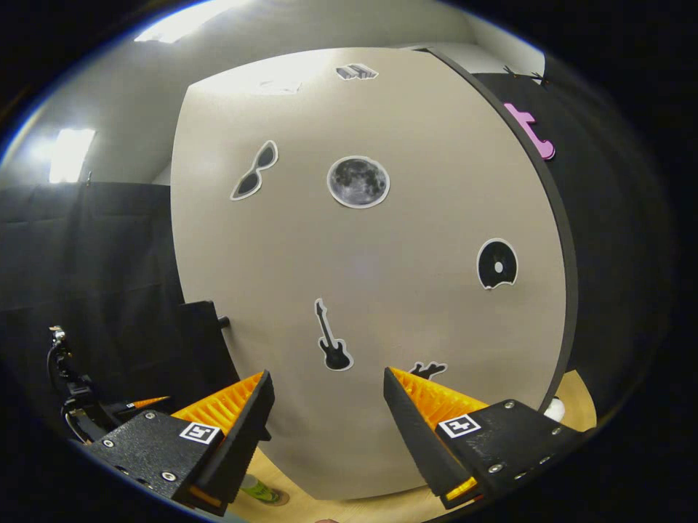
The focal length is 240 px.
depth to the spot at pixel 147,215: 680 millimetres
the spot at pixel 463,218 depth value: 152 millimetres
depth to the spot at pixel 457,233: 154 millimetres
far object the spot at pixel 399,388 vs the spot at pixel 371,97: The spot at pixel 371,97
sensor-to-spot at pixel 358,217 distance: 180 millimetres
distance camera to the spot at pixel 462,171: 149 millimetres
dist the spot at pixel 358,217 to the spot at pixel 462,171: 93 millimetres
